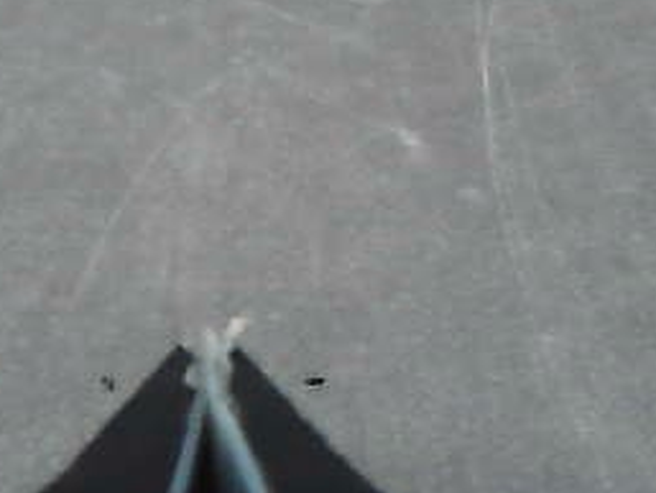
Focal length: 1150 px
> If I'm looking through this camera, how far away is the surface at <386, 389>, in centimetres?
29.9
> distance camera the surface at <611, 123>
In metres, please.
0.412
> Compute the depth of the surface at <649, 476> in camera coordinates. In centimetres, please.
28.7
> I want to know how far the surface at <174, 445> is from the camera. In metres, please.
0.103
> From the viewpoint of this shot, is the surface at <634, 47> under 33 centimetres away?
nope
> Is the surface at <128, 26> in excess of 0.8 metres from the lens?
nope
